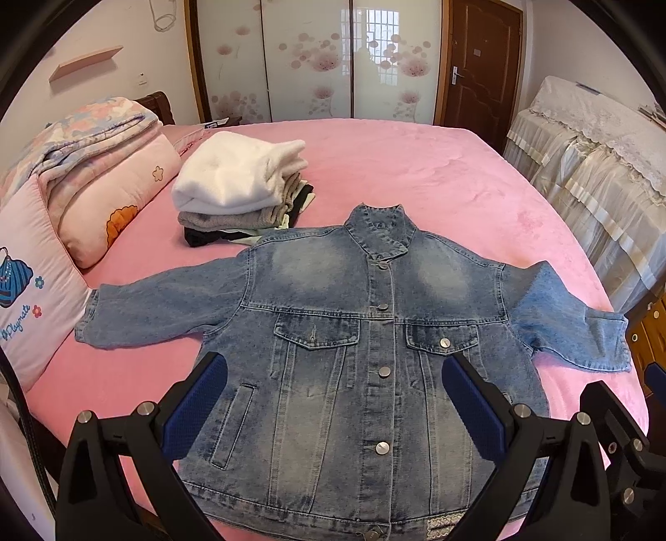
Input: Is the spot at pixel (538,377) less than 0.2 metres out from the lens?
[a] No [b] Yes
Output: a
Input: How far does the spot at pixel (409,414) sit from the spot at pixel (539,213)?
[a] 0.758 metres [b] 0.388 metres
Output: a
Input: How far does the camera sit from the spot at pixel (409,414)?
[a] 0.289 metres [b] 0.194 metres
Output: a
Input: How far is the spot at pixel (284,115) from me, looking through this camera?
[a] 2.747 metres [b] 1.827 metres
Output: b
Input: Estimate the distance from the camera to the spot at pixel (177,148).
[a] 0.268 metres [b] 1.027 metres [c] 0.525 metres [d] 0.137 metres
Output: b
Input: Which of the spot at pixel (212,120) and the spot at pixel (539,213) is at the greater distance from the camera?
[a] the spot at pixel (539,213) [b] the spot at pixel (212,120)
Output: b
Input: Camera-to-spot at pixel (391,400) range?
[a] 0.655 metres [b] 0.066 metres [c] 0.304 metres [d] 0.141 metres
Output: c
